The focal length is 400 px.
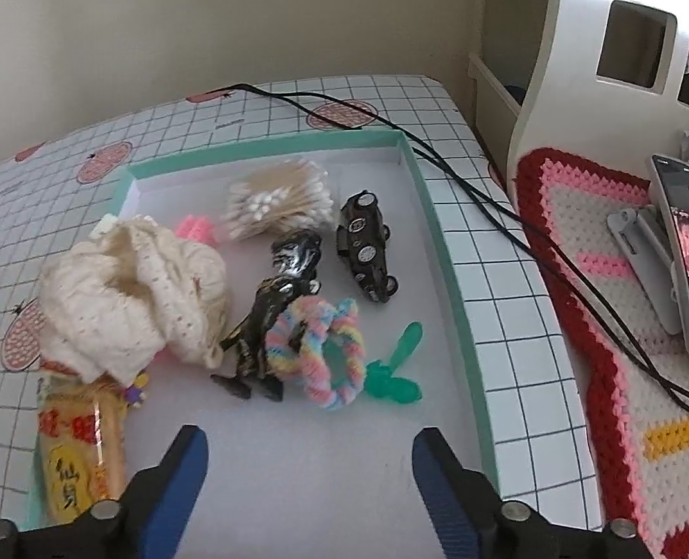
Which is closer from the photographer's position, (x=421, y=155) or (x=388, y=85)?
(x=421, y=155)

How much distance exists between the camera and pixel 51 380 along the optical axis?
0.147m

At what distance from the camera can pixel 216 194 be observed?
0.974 feet

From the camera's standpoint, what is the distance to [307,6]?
1.393ft

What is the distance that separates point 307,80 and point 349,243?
0.300 meters

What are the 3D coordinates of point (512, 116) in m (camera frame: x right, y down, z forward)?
(0.181, -0.177, 0.371)

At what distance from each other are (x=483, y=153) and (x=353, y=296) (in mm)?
198

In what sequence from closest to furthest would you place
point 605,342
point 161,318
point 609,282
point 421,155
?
point 161,318 < point 605,342 < point 609,282 < point 421,155

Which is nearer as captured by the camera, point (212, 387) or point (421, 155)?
point (212, 387)

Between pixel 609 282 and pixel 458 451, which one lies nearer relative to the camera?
pixel 458 451

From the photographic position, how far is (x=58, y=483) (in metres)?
0.131

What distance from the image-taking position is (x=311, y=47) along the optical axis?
472mm

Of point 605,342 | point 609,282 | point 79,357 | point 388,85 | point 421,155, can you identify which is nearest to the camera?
point 79,357

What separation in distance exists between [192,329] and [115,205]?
0.168 meters

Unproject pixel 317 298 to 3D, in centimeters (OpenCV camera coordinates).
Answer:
(-1.3, 0.9, 19.0)

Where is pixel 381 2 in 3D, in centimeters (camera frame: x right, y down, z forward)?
(5.7, -36.5, 42.4)

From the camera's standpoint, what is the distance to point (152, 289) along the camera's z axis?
15.9 cm

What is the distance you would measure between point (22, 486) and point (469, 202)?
37.1 centimetres

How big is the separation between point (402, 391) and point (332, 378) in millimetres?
36

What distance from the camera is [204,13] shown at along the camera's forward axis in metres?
0.412

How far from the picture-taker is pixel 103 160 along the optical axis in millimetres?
363

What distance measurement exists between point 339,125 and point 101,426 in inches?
12.37

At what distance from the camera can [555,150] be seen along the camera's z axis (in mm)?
278
